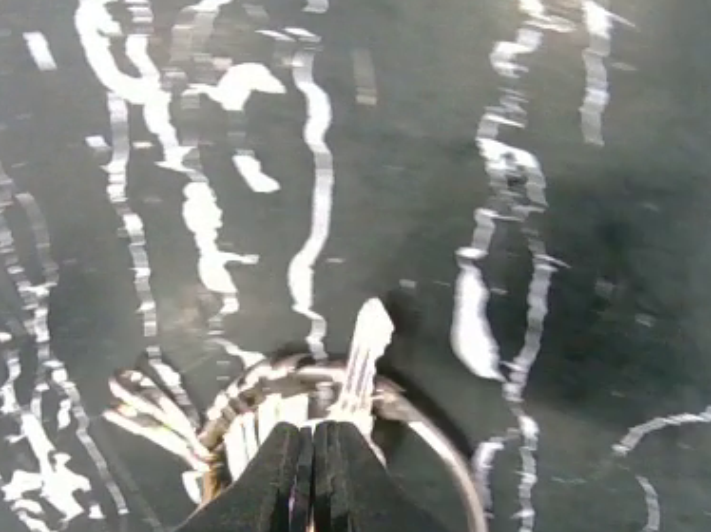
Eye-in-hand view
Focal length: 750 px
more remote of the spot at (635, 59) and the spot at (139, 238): spot at (139, 238)
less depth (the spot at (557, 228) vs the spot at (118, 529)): spot at (557, 228)
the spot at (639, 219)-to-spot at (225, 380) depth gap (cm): 5.4
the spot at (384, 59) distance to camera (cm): 16.3
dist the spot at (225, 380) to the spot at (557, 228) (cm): 10.0
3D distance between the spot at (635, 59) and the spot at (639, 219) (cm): 3.0
